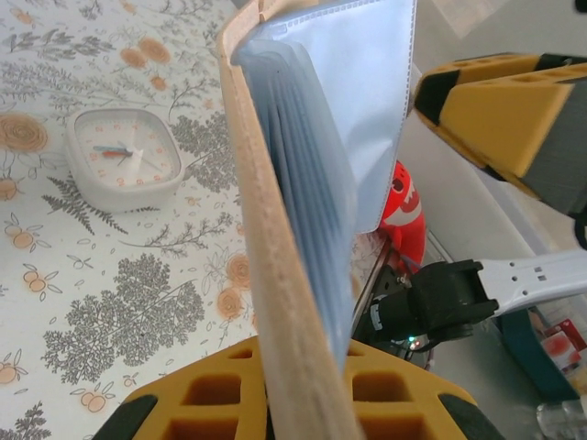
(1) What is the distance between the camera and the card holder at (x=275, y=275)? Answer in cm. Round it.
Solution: 5 cm, roughly.
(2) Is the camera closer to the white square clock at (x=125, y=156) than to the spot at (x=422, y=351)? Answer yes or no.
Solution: Yes.
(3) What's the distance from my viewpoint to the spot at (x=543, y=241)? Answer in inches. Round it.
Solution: It's 27 in away.
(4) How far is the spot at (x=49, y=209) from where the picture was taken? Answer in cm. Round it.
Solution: I'd estimate 29 cm.
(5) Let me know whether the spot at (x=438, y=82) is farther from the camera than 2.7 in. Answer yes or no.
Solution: Yes.
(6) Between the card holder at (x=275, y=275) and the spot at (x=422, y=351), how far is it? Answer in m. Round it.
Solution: approx 0.52 m
